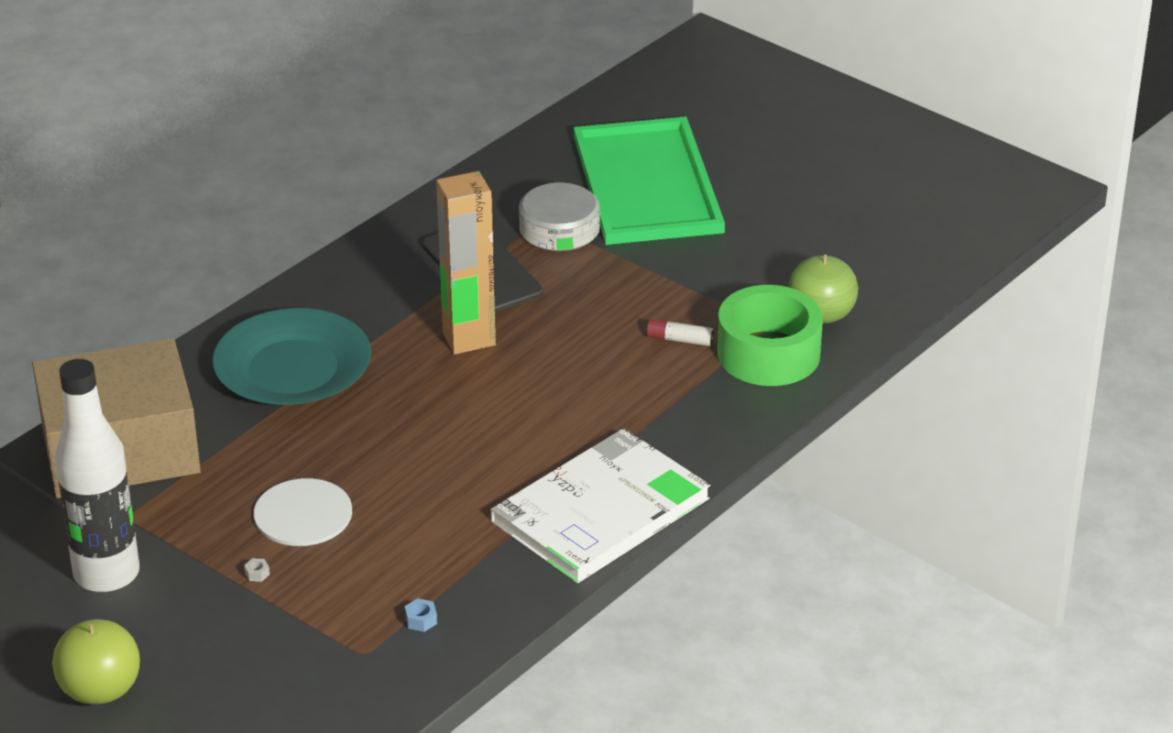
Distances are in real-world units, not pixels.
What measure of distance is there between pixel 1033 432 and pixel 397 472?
37.50 inches

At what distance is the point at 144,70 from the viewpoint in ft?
14.474

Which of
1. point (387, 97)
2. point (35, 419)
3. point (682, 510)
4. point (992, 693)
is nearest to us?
point (682, 510)

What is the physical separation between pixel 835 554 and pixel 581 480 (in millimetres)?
987

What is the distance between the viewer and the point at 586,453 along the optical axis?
8.520ft

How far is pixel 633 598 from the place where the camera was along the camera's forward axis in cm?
342.4

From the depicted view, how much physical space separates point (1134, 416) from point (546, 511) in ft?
4.635

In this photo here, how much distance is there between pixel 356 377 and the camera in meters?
2.687

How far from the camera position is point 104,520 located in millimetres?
2422

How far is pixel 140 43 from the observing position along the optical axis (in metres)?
4.476

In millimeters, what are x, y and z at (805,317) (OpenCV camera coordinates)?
(218, -49, 2733)

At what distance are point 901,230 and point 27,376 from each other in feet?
4.639

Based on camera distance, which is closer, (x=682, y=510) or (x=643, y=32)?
(x=682, y=510)

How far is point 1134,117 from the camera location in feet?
9.630

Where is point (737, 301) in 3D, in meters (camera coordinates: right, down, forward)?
(0.150, -0.064, 2.733)

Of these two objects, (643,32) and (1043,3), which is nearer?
(1043,3)

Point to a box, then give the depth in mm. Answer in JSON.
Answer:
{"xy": [131, 408], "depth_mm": 2553}

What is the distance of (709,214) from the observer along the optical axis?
2.933 m
